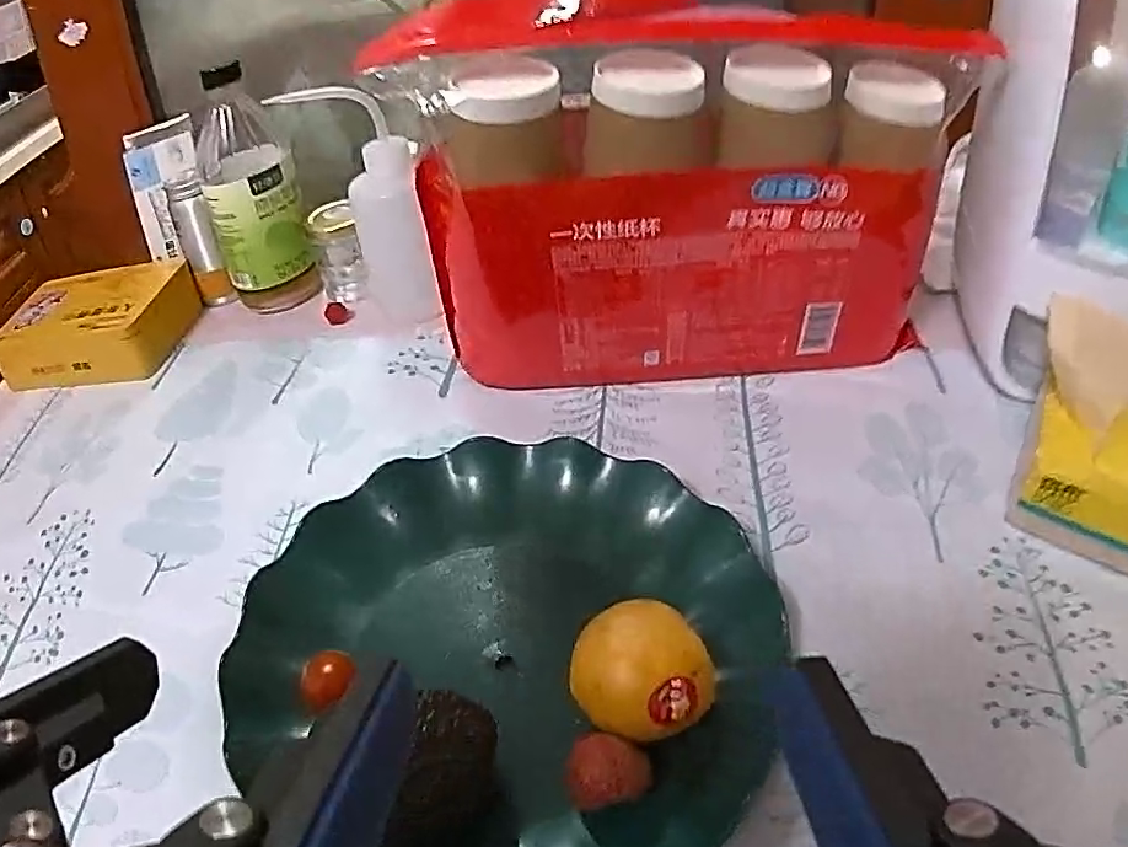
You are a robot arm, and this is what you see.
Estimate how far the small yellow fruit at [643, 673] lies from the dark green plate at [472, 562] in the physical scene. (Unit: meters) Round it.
0.12 m.
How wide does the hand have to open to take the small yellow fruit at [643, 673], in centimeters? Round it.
5 cm.
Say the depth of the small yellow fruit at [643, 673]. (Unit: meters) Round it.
0.26 m.
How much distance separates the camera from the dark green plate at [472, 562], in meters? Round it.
0.35 m.
